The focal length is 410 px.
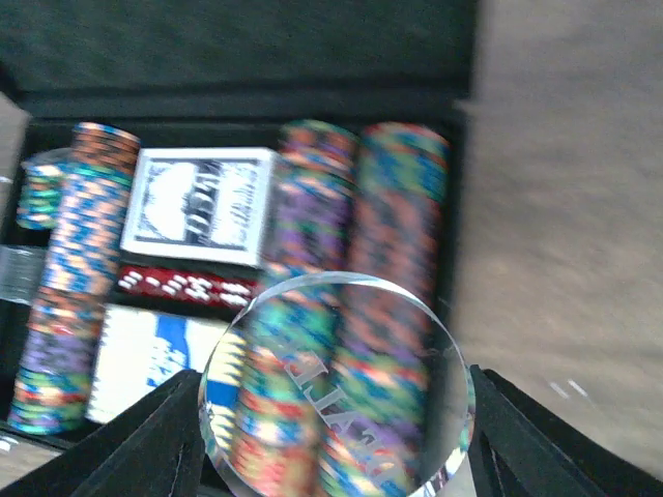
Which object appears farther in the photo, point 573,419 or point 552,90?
point 552,90

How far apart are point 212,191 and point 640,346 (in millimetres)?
225

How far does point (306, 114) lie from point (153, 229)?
0.111 metres

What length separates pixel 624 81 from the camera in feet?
0.663

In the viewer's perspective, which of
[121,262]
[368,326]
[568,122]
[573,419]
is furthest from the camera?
[121,262]

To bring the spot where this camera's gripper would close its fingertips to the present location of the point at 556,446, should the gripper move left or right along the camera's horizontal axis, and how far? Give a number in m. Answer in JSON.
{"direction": "right", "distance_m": 0.031}

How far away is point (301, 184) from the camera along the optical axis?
0.194m

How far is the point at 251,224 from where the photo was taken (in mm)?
216

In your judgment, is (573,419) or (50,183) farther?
(50,183)

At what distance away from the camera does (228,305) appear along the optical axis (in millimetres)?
223

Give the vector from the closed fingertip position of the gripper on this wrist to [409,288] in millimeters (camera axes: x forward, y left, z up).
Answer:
(82, -34, 17)

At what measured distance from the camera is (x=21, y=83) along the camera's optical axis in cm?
26.1

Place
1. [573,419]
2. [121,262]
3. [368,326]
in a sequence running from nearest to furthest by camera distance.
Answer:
[368,326] → [573,419] → [121,262]

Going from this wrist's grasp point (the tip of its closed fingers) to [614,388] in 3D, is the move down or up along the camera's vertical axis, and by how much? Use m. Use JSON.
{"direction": "down", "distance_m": 0.030}

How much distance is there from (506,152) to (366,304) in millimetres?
153

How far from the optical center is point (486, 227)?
21.0 centimetres

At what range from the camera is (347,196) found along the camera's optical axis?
197mm

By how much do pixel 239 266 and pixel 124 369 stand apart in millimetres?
87

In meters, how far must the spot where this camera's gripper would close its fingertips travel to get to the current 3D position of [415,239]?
0.099

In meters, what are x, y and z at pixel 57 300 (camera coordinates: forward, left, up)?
(0.226, 0.154, -0.030)

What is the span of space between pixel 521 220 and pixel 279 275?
0.126 m

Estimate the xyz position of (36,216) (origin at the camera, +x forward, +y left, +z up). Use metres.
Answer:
(0.256, 0.188, 0.020)

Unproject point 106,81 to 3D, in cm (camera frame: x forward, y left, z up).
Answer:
(24.4, 13.6, 10.2)

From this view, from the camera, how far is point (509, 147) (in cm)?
21.3

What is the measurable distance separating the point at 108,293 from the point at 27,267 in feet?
0.186

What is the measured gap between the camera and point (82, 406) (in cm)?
23.1
